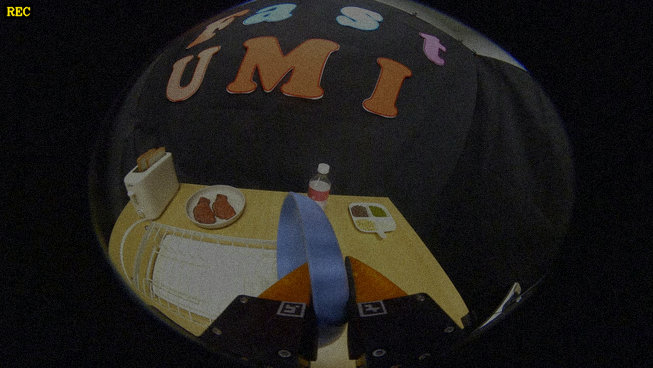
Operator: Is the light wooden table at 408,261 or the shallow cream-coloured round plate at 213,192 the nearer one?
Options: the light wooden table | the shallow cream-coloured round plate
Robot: the light wooden table
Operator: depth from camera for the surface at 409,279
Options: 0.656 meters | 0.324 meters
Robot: 0.324 meters
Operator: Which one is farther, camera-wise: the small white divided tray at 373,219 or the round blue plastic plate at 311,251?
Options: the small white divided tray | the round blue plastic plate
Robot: the small white divided tray
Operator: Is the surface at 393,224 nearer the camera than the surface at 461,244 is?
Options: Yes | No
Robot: Yes
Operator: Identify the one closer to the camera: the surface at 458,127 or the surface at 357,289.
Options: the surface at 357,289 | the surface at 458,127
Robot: the surface at 357,289
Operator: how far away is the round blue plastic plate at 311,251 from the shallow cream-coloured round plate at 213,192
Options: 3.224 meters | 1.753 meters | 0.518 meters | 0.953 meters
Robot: 0.518 meters
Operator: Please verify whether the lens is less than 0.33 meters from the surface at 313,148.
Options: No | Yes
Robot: No
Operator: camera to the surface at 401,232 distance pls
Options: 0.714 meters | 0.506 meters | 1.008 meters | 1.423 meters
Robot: 0.506 meters
